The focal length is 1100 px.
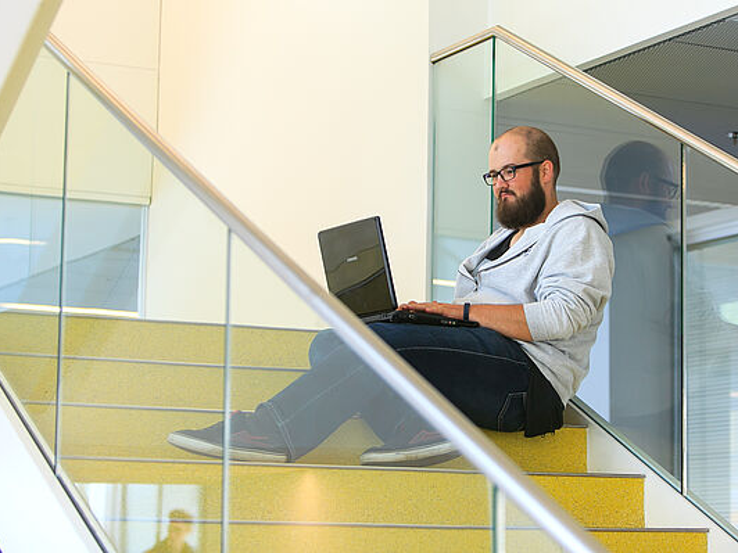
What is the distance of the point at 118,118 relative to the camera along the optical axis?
235cm

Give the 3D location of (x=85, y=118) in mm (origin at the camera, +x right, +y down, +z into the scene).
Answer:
(-665, -371, 2567)

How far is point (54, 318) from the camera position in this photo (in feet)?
8.39

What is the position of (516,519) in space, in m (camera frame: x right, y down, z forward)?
(0.17, 0.28, 1.25)

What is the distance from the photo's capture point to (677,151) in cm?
330

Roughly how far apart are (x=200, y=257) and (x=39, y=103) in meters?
1.04

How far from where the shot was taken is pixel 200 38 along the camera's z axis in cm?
607

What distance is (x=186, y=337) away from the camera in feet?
6.70

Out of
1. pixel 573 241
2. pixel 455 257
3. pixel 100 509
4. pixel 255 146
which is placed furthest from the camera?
pixel 255 146

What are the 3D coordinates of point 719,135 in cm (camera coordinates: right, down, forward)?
(184, -74, 580)

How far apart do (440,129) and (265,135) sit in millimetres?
1121

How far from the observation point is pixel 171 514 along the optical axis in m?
2.03

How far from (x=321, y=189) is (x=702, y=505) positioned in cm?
256

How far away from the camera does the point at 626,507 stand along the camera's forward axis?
3.06 m

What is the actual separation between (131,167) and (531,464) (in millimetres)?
1473

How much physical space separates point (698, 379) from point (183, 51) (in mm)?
4013

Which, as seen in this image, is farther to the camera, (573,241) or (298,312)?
(573,241)

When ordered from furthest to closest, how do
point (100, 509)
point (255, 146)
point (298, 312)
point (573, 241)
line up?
point (255, 146), point (573, 241), point (100, 509), point (298, 312)

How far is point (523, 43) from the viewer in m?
3.91

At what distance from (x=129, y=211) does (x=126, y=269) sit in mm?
126

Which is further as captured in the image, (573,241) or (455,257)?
(455,257)

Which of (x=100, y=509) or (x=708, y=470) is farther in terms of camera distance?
(x=708, y=470)

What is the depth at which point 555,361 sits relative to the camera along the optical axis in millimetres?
2971
